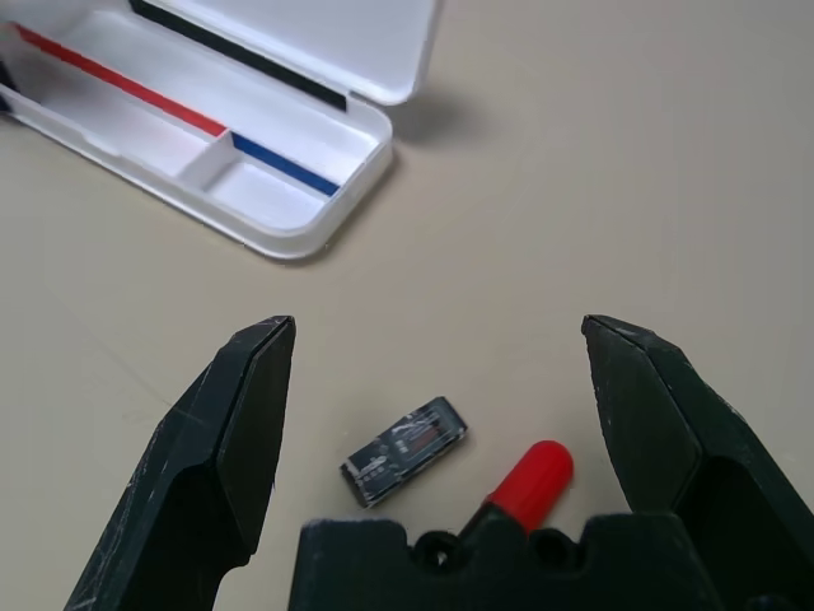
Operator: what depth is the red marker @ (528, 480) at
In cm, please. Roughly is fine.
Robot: 17cm.
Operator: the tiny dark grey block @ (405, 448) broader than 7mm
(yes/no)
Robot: Yes.
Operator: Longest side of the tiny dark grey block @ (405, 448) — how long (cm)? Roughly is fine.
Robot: 4cm.
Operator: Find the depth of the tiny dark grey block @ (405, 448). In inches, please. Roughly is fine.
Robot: 6in.
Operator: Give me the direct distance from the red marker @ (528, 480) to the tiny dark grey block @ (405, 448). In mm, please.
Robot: 43mm.
